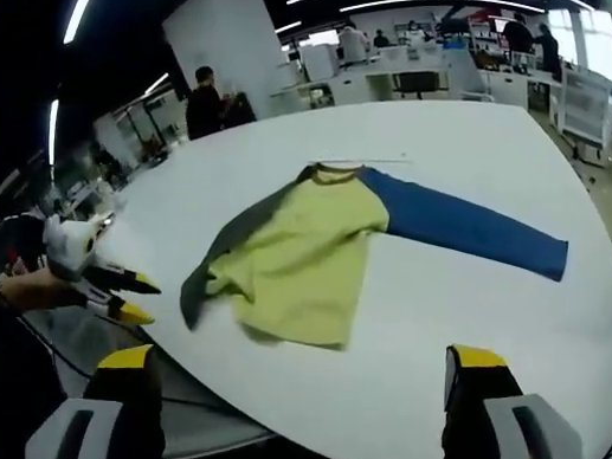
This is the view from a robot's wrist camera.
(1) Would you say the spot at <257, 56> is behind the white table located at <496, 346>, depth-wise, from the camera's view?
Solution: Yes
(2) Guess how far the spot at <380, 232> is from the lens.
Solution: About 394 mm
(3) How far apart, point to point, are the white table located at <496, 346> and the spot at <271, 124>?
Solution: About 1270 mm
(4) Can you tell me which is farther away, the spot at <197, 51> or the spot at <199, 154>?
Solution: The spot at <197, 51>
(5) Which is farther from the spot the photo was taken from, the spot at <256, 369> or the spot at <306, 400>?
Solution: The spot at <256, 369>
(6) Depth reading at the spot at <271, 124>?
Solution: About 1206 mm
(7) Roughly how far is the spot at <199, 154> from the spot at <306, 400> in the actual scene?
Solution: About 1334 mm
